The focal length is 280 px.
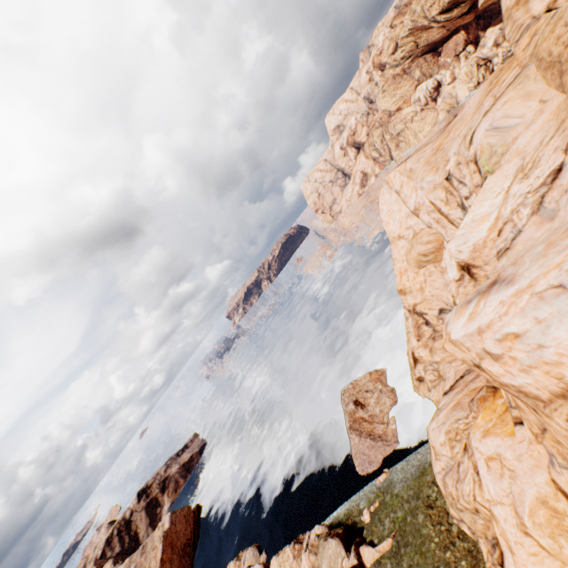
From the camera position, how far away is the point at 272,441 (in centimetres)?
5647

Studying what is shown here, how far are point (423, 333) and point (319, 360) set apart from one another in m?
31.4

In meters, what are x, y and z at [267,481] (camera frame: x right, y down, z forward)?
(-2.83, 34.09, 49.03)

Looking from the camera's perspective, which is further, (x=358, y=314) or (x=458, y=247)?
(x=358, y=314)

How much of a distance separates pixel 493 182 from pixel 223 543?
63217 millimetres

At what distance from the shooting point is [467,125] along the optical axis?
19.3 m

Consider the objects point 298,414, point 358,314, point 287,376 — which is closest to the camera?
point 298,414

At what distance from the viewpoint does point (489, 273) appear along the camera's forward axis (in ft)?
42.9

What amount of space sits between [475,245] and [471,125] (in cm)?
939

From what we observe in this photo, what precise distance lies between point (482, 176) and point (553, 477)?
1426 cm

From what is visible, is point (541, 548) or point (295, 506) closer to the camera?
point (541, 548)

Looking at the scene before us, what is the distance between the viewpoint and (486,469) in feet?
49.4

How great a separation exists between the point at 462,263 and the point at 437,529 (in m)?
20.8

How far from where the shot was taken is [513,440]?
1384 centimetres

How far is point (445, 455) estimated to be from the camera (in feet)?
68.6

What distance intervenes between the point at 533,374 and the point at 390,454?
3117 centimetres

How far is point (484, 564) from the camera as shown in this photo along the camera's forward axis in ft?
56.6

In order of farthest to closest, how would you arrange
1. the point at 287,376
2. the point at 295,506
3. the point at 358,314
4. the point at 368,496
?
the point at 287,376 > the point at 358,314 > the point at 295,506 > the point at 368,496

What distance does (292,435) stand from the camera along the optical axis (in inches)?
2045

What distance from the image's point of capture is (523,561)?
523 inches

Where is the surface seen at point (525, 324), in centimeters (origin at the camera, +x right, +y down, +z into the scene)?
(542, 91, 637)

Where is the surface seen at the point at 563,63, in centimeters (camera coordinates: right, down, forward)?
(1169, -923, 1189)

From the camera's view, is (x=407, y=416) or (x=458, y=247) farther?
(x=407, y=416)
